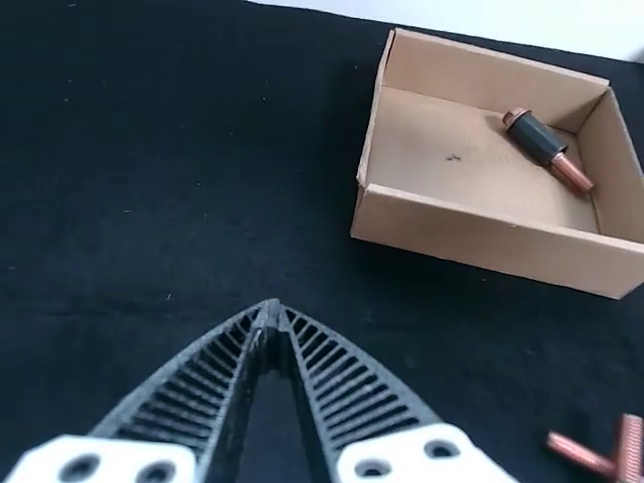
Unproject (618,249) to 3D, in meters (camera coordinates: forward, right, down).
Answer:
(0.226, 0.151, 0.008)

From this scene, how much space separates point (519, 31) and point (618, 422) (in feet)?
1.108

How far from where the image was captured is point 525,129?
32.2 cm

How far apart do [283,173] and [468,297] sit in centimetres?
12.4

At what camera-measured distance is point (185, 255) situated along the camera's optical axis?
0.223 m

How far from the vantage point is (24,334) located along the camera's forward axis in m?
0.190

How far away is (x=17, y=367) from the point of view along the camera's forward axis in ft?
0.599

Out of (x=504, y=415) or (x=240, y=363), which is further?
(x=504, y=415)

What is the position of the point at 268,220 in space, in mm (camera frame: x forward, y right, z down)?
(245, -23, -7)

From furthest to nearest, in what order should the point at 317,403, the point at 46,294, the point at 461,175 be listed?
the point at 461,175, the point at 46,294, the point at 317,403

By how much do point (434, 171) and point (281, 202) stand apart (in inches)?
4.27

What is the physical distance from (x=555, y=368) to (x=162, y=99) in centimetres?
27.0

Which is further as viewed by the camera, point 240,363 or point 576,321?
point 576,321

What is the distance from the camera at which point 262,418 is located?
189 millimetres

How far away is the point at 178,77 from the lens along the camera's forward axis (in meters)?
0.307

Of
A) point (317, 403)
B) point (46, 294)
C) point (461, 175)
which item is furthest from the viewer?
point (461, 175)

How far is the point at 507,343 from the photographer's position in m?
0.226

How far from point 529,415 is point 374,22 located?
1.105ft

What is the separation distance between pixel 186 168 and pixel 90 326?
0.333ft

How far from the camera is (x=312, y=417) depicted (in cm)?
8.9

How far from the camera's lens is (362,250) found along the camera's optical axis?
249 millimetres

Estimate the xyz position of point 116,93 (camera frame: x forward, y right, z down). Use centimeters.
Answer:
(28.8, -12.3, -8.8)

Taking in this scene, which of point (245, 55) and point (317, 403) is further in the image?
point (245, 55)
